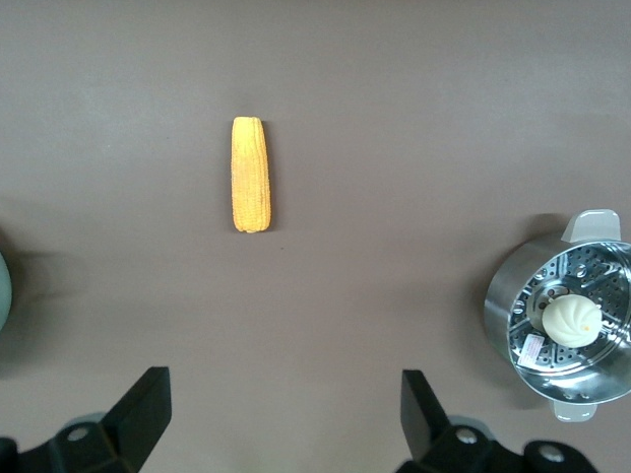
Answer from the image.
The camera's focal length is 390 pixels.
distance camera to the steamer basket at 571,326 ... 56.0cm
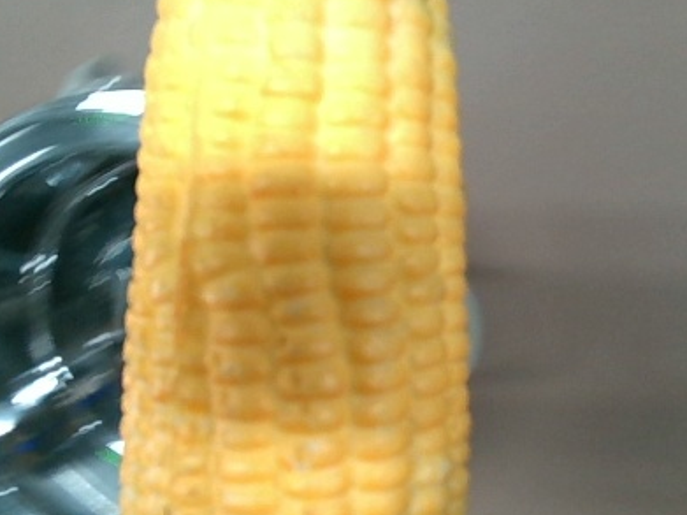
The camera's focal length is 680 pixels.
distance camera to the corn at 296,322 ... 9.2cm
